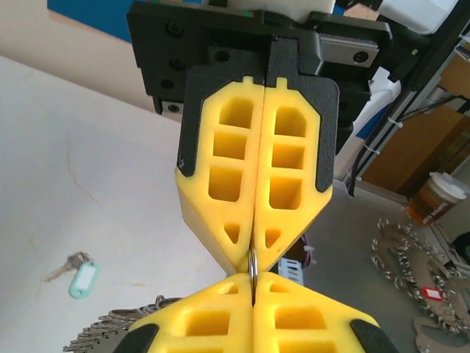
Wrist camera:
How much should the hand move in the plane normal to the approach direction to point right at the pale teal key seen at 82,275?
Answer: left by 0.212 meters / down by 0.205 meters
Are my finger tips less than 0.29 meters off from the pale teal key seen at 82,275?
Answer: no
